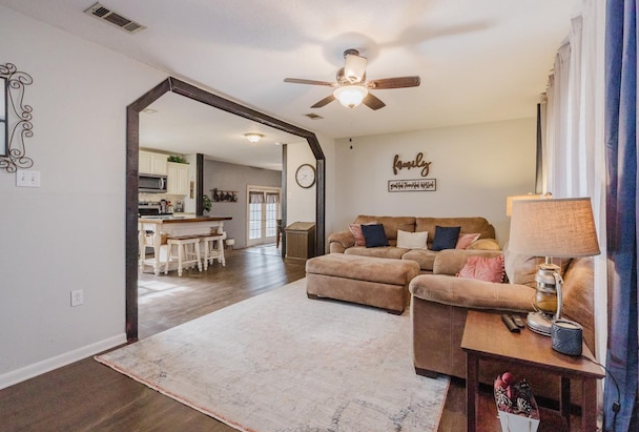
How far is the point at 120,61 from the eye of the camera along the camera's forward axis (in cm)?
269

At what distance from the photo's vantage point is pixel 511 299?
70.5 inches

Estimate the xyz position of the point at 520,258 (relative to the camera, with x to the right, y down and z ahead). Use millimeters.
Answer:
(1454, 303, 2215)

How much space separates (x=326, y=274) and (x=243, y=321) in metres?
1.08

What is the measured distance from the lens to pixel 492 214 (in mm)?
5075

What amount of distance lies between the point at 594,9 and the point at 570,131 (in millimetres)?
849

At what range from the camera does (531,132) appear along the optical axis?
4785 millimetres

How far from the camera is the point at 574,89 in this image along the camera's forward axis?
7.08 ft

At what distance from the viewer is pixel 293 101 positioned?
4.11 metres

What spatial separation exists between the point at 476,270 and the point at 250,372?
209cm

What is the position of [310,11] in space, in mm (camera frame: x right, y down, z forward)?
(-61, -1431, 2157)

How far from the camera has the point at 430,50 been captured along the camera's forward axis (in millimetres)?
2719

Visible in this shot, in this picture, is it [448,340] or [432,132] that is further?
[432,132]

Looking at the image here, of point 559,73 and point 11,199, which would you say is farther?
point 559,73

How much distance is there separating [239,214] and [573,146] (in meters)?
8.01

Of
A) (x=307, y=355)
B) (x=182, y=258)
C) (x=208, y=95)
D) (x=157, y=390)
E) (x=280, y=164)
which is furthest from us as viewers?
(x=280, y=164)

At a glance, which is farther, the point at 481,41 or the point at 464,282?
the point at 481,41

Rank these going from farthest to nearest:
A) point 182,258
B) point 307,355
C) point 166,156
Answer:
point 166,156
point 182,258
point 307,355

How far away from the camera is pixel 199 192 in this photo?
302 inches

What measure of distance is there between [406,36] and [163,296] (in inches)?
155

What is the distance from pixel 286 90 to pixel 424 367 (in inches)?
126

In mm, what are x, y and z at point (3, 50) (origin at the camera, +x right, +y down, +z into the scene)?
(-2070, -1083, 2065)

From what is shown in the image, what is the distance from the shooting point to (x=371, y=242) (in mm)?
5106
